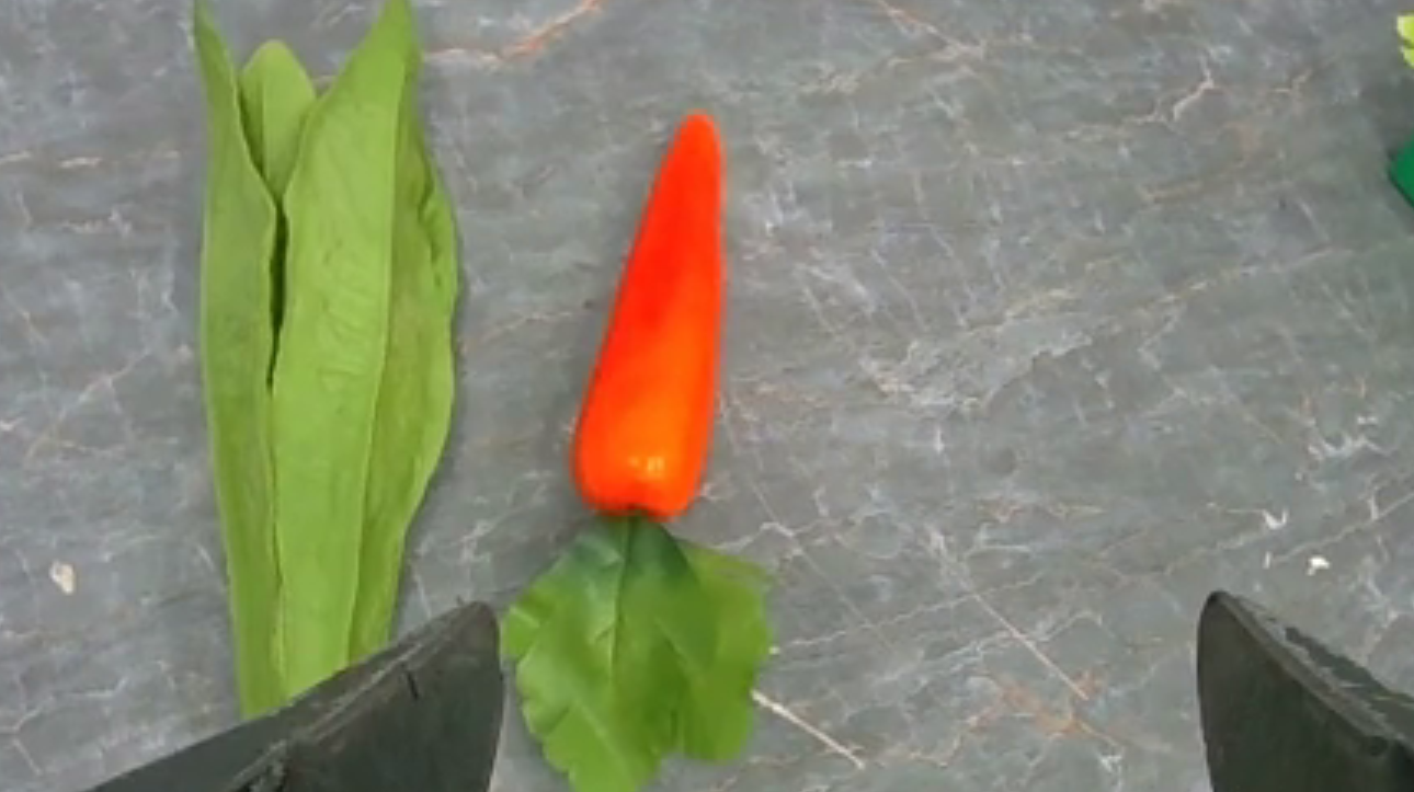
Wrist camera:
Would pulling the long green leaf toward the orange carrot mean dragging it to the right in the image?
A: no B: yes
B: yes
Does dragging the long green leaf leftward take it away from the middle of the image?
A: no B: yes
B: yes
